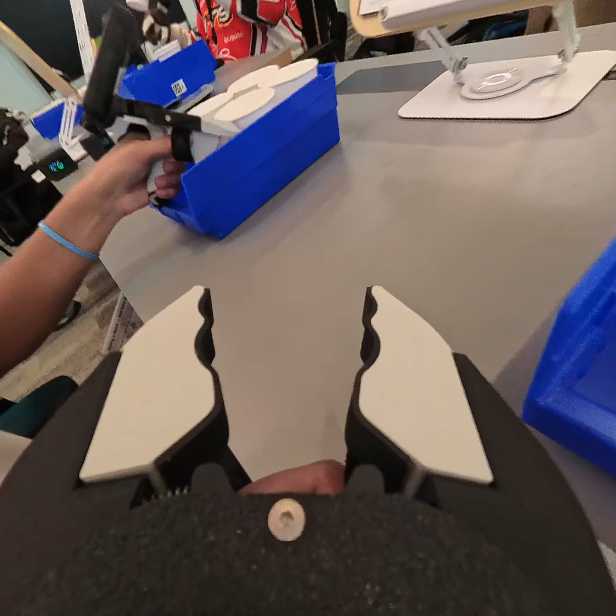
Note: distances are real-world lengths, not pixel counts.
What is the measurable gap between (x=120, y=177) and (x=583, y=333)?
0.446 meters

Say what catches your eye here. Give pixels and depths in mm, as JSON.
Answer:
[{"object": "grey table", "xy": [418, 222], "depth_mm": 323}]

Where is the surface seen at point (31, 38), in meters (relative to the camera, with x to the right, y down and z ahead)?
(-2.547, -2.465, 2.632)

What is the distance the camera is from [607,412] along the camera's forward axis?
0.443ft

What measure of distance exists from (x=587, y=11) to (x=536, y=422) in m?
1.502

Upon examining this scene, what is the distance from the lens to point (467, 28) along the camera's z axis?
2.291 metres

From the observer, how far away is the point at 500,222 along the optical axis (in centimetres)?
29.0

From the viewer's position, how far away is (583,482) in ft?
0.533

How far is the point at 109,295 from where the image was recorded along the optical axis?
1881 millimetres

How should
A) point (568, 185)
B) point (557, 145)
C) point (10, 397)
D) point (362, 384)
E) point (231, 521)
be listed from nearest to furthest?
point (231, 521), point (362, 384), point (568, 185), point (557, 145), point (10, 397)

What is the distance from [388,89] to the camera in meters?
0.584

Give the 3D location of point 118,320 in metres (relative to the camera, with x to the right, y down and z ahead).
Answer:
(-0.462, 0.030, 0.705)

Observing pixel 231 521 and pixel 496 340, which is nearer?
pixel 231 521

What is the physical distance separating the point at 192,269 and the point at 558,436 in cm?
38.7

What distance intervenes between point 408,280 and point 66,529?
10.67 inches

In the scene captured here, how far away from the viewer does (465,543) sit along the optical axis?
0.048m

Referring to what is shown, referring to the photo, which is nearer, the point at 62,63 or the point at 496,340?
the point at 496,340

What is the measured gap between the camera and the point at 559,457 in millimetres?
171
